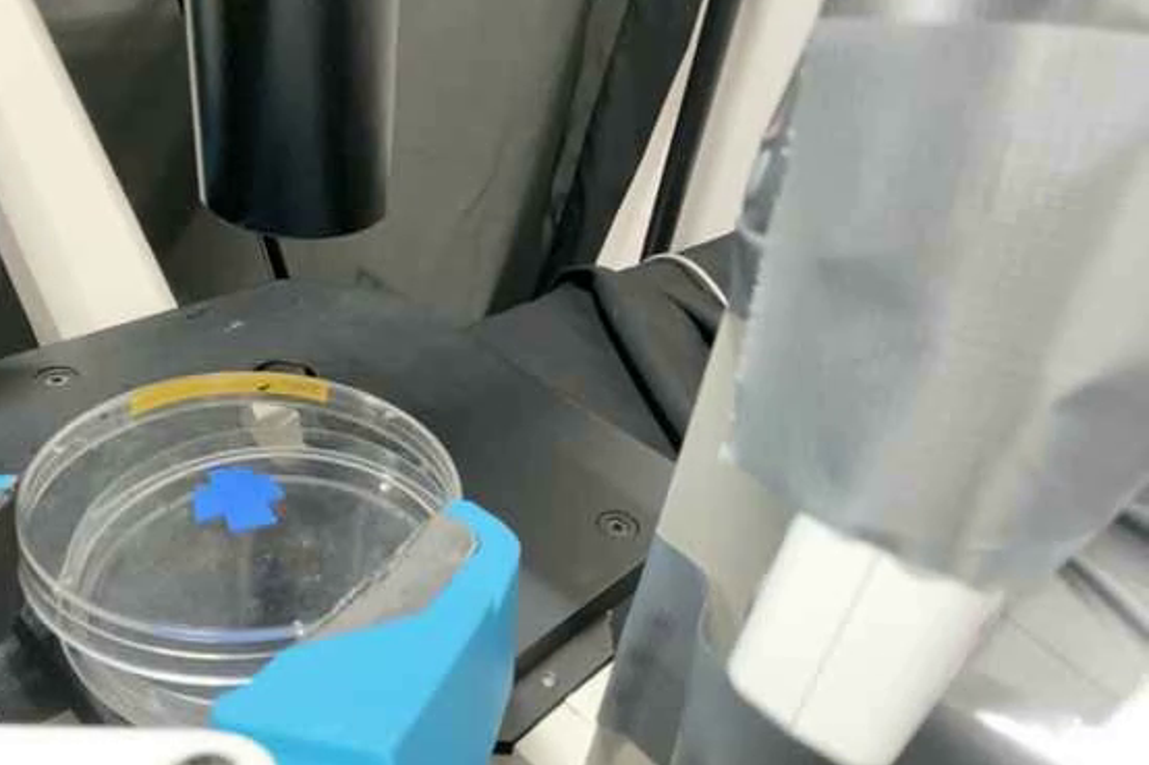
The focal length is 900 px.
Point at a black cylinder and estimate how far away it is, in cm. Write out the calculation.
Position in the image: (293, 21)
Edge pixels: (193, 91), (393, 91)
Apparent size = 393 - 193 = 200 px
True size ≈ 4.4 cm
Distance = focal length * true size / apparent size = 900 * 4.4 / 200 = 19.8 cm
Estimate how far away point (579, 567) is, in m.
0.26
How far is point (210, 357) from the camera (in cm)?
31.4
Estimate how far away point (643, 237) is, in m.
1.23
